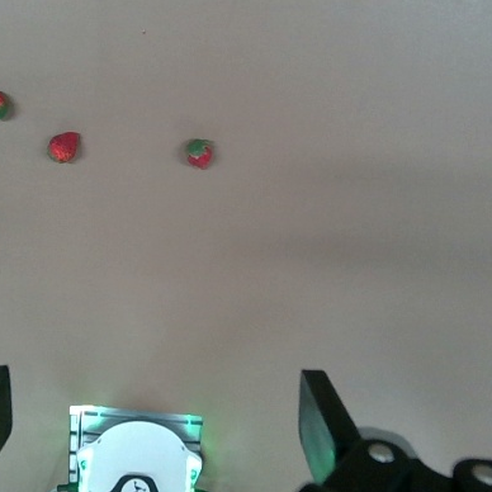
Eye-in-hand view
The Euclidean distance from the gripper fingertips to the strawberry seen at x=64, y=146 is 17.5 inches.
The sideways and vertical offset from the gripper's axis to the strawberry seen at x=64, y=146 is 5.3 inches to the left and 2.9 inches up.
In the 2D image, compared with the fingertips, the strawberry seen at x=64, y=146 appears higher.
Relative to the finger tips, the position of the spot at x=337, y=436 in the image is lower.
